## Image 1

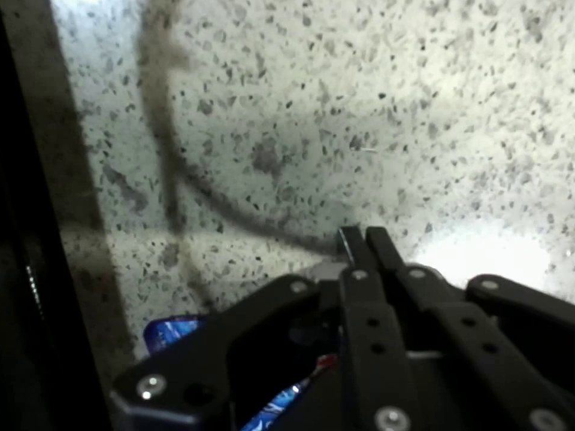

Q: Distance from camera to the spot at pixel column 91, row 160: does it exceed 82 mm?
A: yes
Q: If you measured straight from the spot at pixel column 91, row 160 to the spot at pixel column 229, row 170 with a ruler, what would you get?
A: 54 mm
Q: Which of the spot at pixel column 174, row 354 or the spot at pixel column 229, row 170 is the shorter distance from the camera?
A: the spot at pixel column 174, row 354
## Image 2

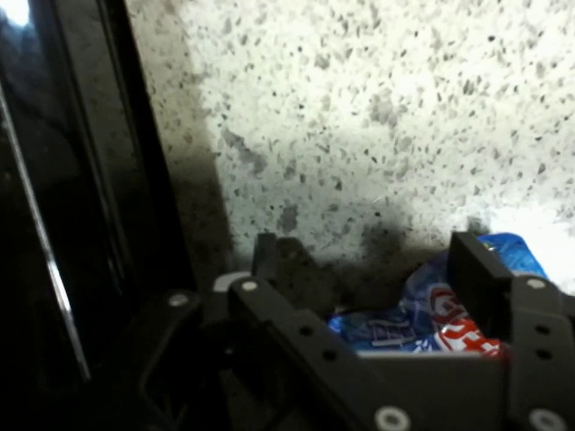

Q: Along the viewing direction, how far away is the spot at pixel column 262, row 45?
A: 167 mm
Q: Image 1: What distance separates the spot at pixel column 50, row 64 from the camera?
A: 163 mm
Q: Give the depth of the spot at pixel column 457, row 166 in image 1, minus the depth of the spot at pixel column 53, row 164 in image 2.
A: 64 mm
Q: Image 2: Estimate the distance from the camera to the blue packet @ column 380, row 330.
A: 174 mm
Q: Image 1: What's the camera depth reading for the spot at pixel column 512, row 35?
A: 163 mm
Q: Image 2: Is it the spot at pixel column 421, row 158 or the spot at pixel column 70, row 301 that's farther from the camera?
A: the spot at pixel column 421, row 158
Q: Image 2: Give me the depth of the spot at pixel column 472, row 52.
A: 174 mm
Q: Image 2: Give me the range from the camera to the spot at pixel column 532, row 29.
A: 174 mm
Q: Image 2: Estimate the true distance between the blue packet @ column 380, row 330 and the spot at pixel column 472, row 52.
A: 116 mm
